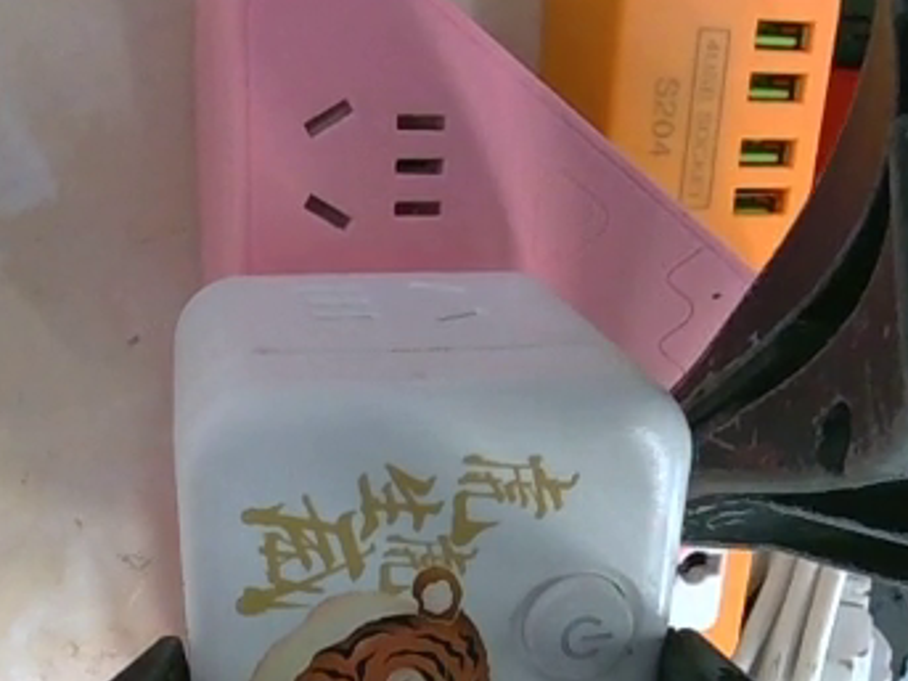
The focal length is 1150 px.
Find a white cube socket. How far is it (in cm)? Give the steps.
Location: (432, 451)
Endpoints: (183, 556), (675, 544)
Span in pixels = √((675 - 183)² + (556 - 544)²) = 492 px
True span ≈ 5.5 cm
Depth = focal length × true span / span in pixels = 1150 × 5.5 / 492 = 12.9 cm
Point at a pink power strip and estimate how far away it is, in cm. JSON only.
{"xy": [401, 160], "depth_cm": 17.4}
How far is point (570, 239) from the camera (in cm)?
18.6
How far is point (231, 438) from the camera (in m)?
0.116
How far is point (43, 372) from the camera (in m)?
0.185
